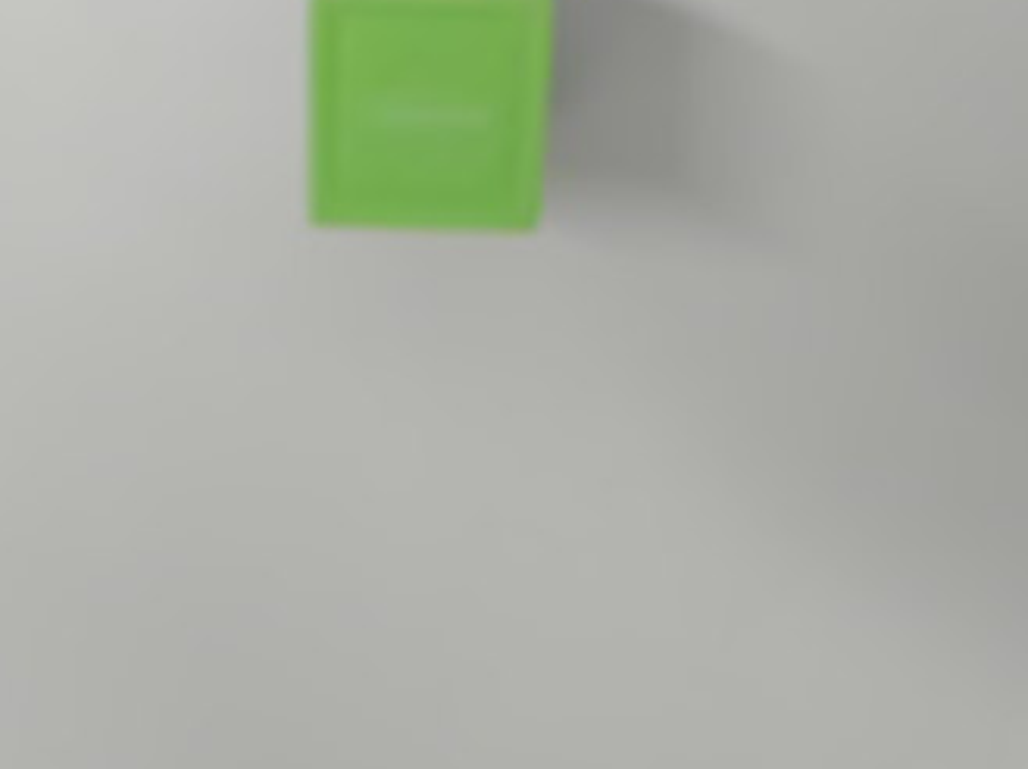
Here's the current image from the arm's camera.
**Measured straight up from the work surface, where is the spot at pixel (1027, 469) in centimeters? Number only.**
0.0

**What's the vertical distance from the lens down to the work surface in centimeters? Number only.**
45.8

